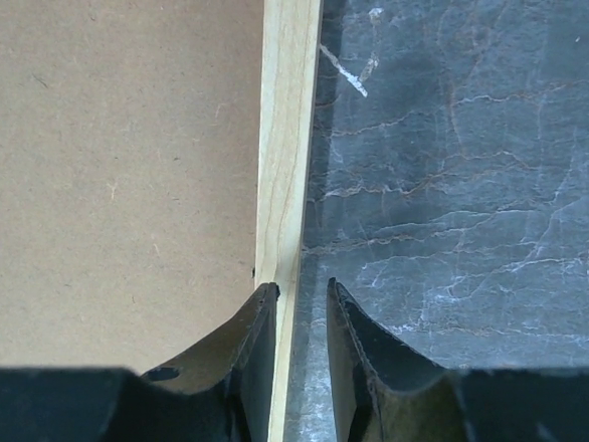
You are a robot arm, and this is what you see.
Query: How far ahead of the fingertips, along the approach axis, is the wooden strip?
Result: about 10 millimetres
